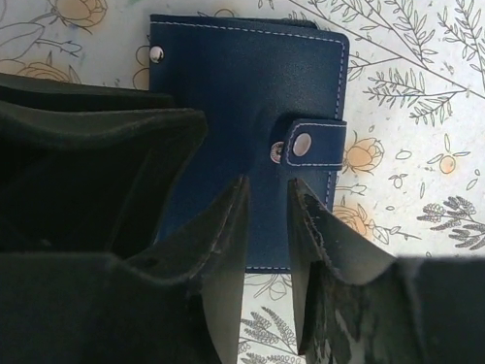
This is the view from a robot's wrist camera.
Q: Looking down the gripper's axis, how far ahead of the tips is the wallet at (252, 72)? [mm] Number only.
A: 47
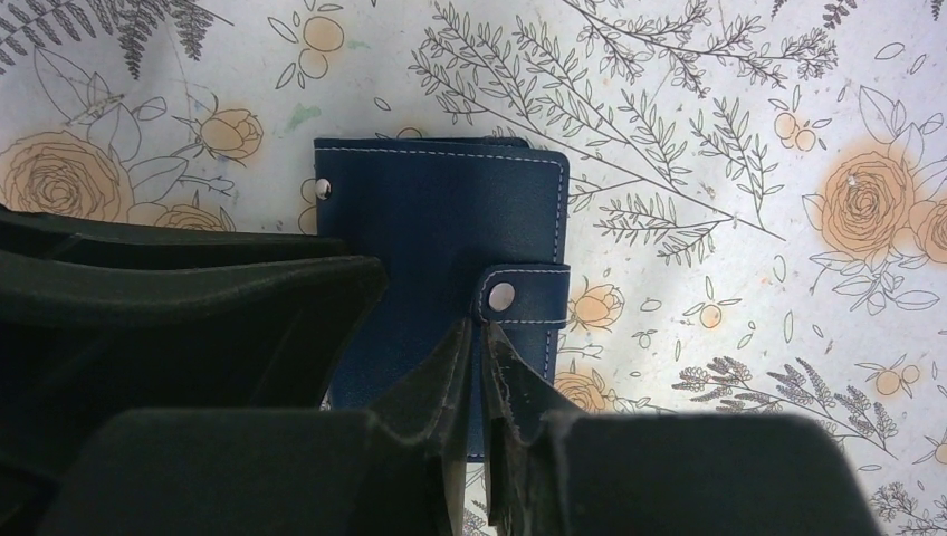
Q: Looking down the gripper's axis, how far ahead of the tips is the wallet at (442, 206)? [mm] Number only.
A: 33
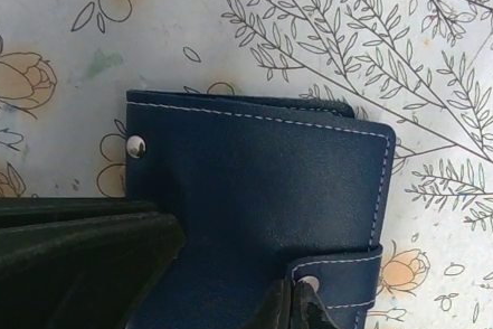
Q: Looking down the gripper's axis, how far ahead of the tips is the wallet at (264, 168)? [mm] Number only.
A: 28
